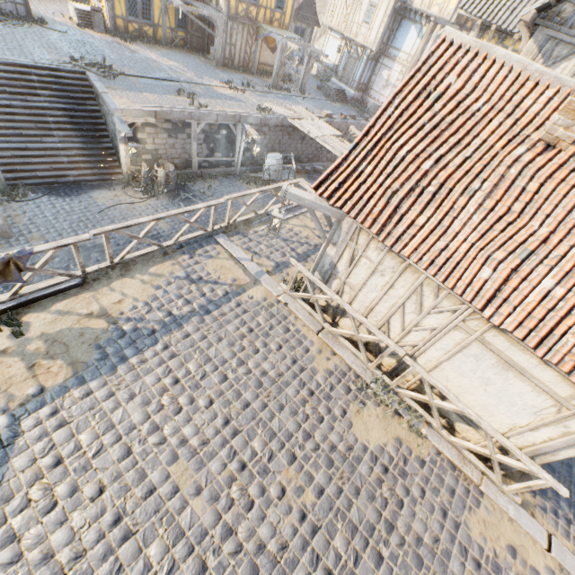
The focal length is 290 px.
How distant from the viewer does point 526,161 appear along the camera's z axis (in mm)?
5180

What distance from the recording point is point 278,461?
523cm

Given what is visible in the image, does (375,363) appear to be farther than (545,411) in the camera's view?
Yes

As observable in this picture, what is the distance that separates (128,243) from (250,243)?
621cm

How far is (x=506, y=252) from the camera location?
16.4 feet

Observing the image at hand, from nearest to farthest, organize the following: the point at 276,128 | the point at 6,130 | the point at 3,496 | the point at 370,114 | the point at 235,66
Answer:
the point at 3,496 → the point at 6,130 → the point at 276,128 → the point at 235,66 → the point at 370,114

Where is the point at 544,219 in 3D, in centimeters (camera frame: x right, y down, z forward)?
(441, -117, 495)

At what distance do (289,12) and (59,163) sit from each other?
808 inches

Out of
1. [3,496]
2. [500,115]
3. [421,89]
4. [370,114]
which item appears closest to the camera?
[3,496]

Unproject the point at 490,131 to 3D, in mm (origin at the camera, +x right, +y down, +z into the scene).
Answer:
(3854, -2952, 5445)

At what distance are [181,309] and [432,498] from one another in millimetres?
6505

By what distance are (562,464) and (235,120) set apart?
1904 centimetres

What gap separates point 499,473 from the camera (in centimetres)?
584

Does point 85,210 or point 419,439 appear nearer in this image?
point 419,439

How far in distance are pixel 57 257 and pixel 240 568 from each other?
11.3m

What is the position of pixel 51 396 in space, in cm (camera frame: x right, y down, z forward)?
(-402, 186, 490)

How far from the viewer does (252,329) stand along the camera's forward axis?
6965mm

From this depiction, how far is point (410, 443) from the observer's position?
6.18m

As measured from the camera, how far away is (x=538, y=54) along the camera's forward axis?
8.91m

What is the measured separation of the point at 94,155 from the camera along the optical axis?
46.1 ft

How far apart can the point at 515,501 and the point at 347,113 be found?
83.3 feet

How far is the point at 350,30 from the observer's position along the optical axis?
78.5 ft

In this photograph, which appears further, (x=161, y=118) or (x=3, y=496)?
(x=161, y=118)
